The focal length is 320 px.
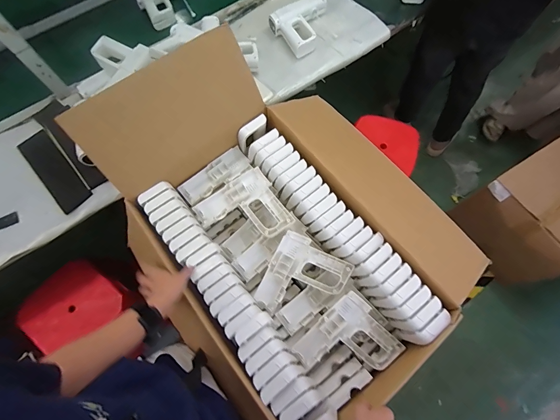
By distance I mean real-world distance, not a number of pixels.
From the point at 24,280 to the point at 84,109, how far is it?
581mm

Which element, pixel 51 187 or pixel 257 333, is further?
pixel 51 187

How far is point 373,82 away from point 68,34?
1.294 meters

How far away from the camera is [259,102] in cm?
84.3

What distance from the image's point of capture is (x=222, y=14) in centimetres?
110.4

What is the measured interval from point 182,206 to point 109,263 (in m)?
0.486

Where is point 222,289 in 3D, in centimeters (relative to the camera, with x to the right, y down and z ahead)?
(-13.0, 18.0, 72.0)

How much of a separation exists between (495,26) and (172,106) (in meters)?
1.193

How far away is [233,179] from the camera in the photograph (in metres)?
0.872

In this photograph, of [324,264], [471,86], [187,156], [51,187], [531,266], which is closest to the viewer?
[324,264]

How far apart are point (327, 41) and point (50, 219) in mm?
1070

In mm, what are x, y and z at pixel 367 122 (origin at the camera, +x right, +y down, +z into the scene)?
(360, -361, 1314)

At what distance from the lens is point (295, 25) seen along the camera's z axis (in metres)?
1.113

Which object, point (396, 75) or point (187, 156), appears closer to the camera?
point (187, 156)

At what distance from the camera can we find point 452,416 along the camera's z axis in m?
1.418

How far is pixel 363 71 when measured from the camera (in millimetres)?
1462

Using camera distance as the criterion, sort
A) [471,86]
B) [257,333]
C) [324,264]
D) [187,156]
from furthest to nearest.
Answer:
[471,86]
[187,156]
[324,264]
[257,333]

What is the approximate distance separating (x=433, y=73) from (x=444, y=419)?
1.550 meters

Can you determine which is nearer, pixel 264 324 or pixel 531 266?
pixel 264 324

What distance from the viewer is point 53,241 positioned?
89.9 cm

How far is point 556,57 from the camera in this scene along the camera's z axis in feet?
4.800

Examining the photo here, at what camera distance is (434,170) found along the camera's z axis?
6.225ft

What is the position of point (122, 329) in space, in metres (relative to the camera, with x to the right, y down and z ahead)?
(-0.258, 0.196, 0.520)
